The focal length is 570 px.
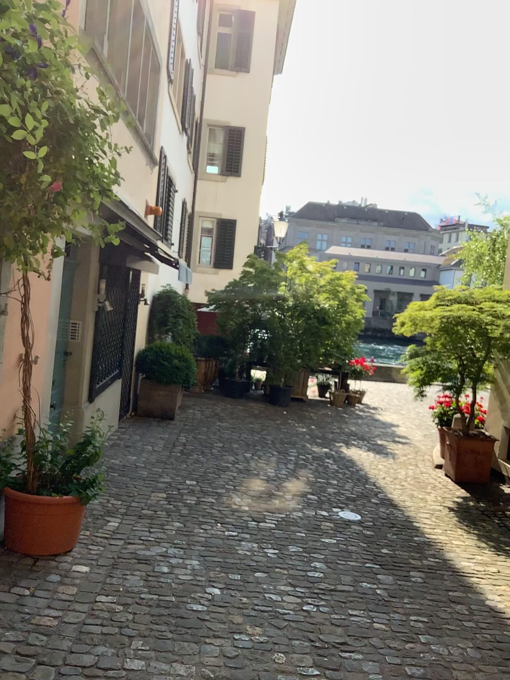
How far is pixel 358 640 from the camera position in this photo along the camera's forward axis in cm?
275

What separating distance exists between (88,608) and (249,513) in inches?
77.7

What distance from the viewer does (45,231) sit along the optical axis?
8.95 ft

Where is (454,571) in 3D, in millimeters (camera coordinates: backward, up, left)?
(-3781, -1549, -1316)

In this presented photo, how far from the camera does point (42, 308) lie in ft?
12.6

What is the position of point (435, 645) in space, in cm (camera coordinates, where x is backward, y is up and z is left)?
(-280, -151, -88)

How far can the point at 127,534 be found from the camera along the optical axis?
3.76 meters

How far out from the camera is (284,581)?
10.8ft

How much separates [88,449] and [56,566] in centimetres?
70

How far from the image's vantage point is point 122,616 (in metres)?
2.70

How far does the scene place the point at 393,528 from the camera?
15.0 feet

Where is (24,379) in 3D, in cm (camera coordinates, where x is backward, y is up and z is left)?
(-361, -27, 147)

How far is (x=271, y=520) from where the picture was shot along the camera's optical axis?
174 inches

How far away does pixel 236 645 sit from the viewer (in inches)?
102
